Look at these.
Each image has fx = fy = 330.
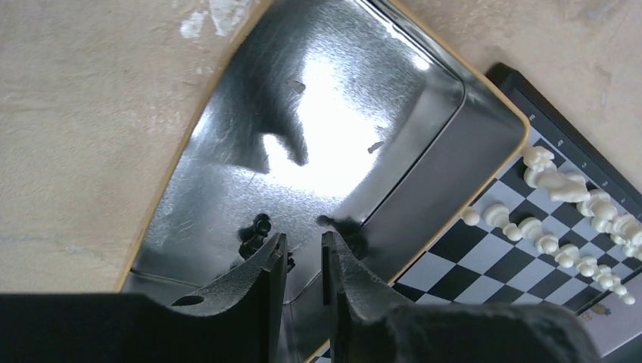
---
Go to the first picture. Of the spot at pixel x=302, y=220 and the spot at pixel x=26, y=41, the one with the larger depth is the spot at pixel x=302, y=220.
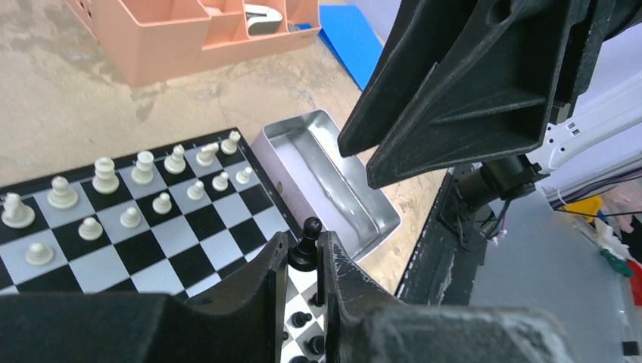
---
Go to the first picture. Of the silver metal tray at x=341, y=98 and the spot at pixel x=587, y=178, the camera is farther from the spot at pixel x=587, y=178.
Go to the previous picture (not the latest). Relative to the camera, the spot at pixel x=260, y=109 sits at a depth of 0.151 metres.
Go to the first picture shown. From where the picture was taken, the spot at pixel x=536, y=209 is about 0.213 metres away.
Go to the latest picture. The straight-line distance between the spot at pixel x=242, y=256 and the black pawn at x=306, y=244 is 0.205 metres.
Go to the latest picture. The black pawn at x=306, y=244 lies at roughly 0.142 metres from the camera.
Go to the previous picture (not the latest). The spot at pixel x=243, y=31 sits 0.132 metres from the camera.
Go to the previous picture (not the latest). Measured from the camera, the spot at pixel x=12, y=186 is 0.150 metres away.
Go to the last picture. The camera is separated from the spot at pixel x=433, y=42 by 0.156 metres.
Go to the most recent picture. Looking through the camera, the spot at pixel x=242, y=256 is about 0.326 metres away.
